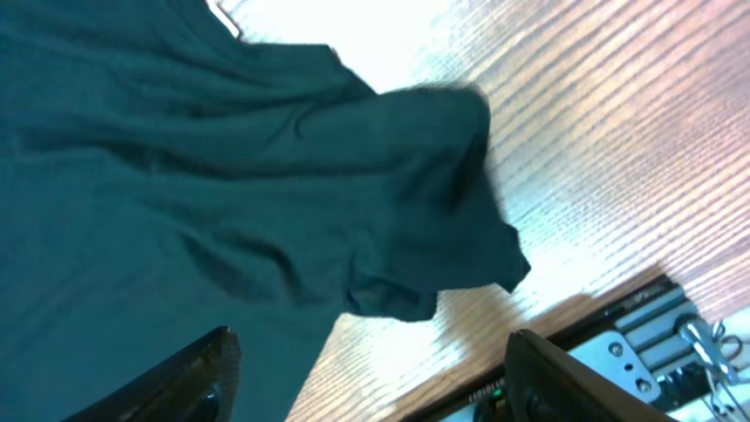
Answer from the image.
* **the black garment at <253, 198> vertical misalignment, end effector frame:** down 4.2 cm
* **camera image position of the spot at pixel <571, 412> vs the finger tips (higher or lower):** lower
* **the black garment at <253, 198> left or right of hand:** left
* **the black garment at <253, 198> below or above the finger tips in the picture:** above
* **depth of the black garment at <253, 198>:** 29.1 cm
